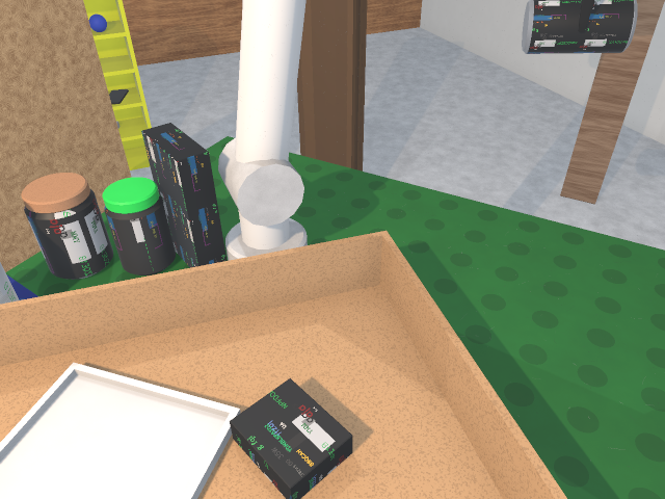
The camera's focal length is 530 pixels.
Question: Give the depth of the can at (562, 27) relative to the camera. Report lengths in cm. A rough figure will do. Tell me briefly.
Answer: 64 cm from the camera.

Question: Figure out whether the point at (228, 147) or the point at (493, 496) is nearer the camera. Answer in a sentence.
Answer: It looks like the point at (493, 496) is nearer.

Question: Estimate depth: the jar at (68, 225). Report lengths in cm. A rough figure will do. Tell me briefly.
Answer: Approximately 60 cm.

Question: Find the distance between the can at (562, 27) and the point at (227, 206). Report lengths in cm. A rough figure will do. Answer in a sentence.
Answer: I get 50 cm.

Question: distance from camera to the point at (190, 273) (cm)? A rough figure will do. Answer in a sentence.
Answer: The point at (190, 273) sits about 54 cm away.

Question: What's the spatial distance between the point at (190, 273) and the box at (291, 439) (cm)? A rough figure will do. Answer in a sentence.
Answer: That's roughly 20 cm.

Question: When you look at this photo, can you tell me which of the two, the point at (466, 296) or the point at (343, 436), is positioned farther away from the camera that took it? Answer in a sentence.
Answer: The point at (466, 296) sits farther back.

